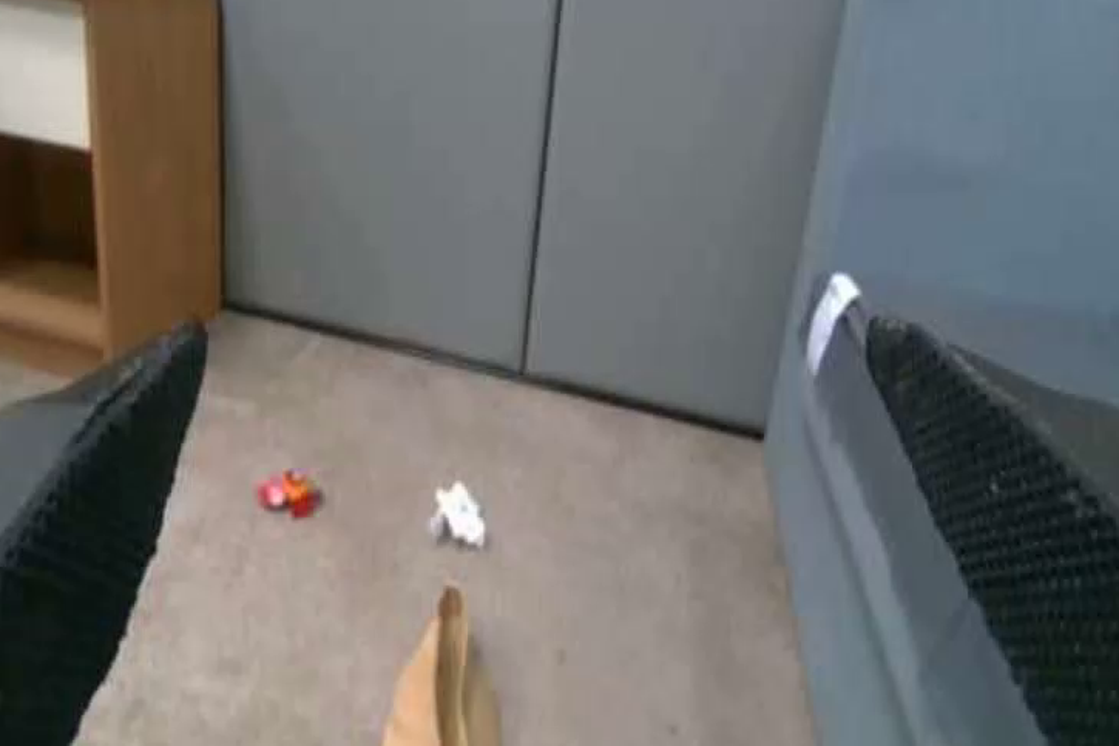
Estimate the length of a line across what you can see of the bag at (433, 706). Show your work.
True span ~ 9.6 cm
Opposite edges: (392, 706), (497, 706)
Apparent span = 497 - 392 = 105 px
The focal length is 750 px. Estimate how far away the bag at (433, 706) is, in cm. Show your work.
Depth = focal length * true span / apparent span = 750 * 9.6 / 105 = 68.6 cm
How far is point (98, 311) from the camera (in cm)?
114.5
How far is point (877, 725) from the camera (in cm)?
55.7
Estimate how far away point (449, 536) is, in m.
0.911
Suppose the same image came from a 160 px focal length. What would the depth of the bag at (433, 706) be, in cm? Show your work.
Depth = focal length * true span / apparent span = 160 * 9.6 / 105 = 14.6 cm
